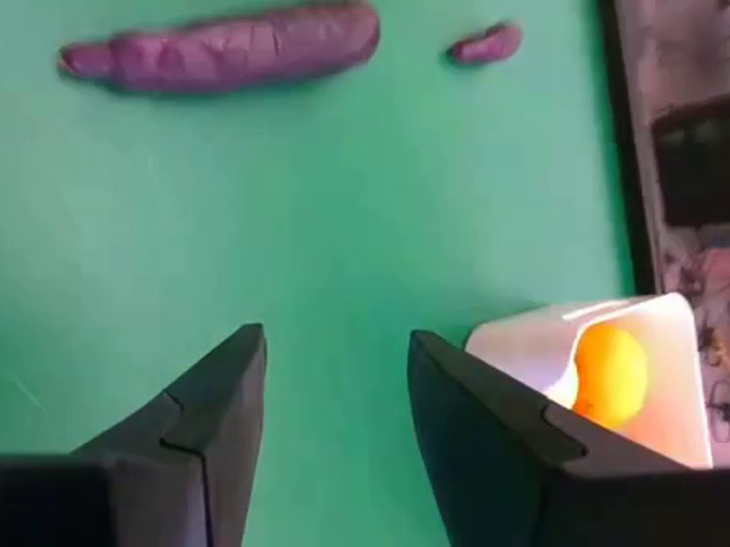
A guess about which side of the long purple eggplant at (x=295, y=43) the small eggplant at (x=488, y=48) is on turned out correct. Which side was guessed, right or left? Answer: right
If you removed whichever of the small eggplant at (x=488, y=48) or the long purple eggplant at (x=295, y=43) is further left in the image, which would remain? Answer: the small eggplant
